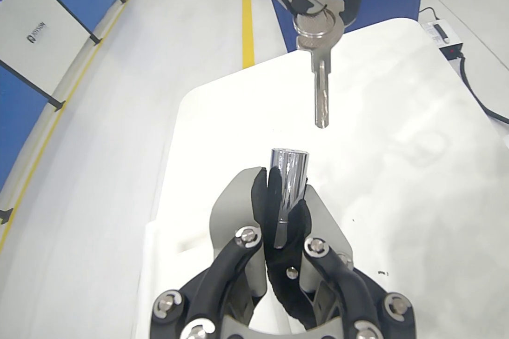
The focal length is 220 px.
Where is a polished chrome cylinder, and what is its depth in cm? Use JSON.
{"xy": [291, 164], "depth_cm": 10.6}
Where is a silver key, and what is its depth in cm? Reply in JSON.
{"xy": [320, 32], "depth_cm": 10.5}
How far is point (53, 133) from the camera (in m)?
2.29
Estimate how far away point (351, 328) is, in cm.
6.1
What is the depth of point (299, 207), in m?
0.11
